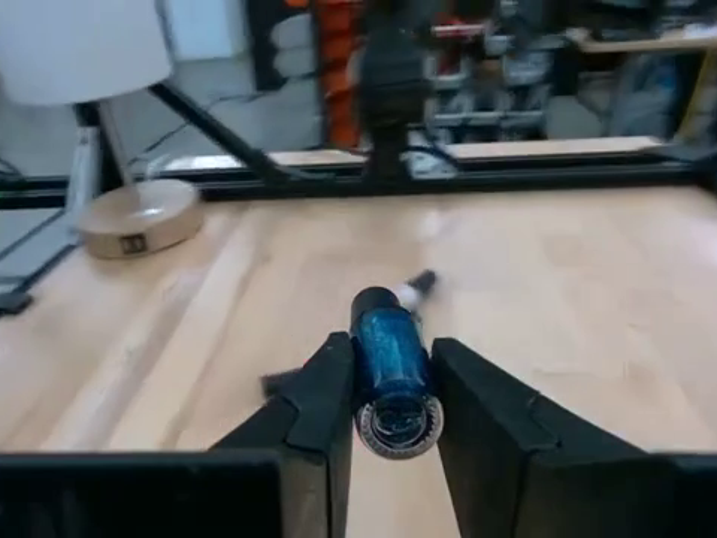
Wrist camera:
In this image, is the point at (x=82, y=32) over 9 in away from the camera? Answer yes or no.
Yes
Which one's nearer, the point at (x=668, y=410) or the point at (x=480, y=393)? Use a full sentence.
In this photo, of the point at (x=668, y=410) and the point at (x=480, y=393), the one closer to the camera is the point at (x=480, y=393).
What's the depth of the point at (x=272, y=308) in this frame? Use a full sentence.
The camera is separated from the point at (x=272, y=308) by 16.7 in.
Need depth of the point at (x=5, y=390) from the camera. Use a full sentence.
Seen from the camera, the point at (x=5, y=390) lies at a depth of 14.0 in.
